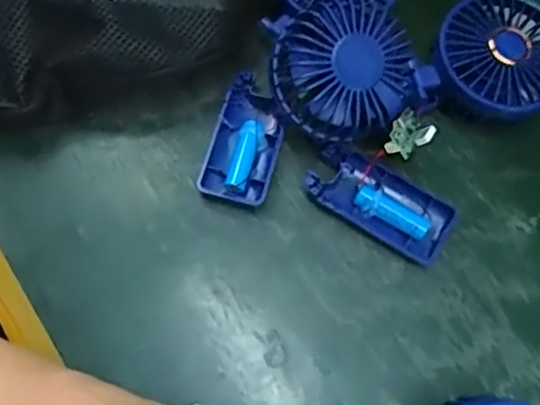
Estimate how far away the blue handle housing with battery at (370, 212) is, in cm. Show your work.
Edge pixels: (309, 172), (440, 250)
True size ≈ 10.1 cm
Size in pixels = √((440 - 309)² + (250 - 172)²) = 152 px
Focal length ≈ 610 px
Depth = focal length · true size / size in pixels = 610 · 10.1 / 152 = 40.5 cm
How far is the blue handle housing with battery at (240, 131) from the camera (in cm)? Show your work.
Edge pixels: (250, 72), (208, 198)
True size ≈ 9.1 cm
Size in pixels = √((250 - 208)² + (198 - 72)²) = 133 px
Depth = focal length · true size / size in pixels = 610 · 9.1 / 133 = 41.7 cm
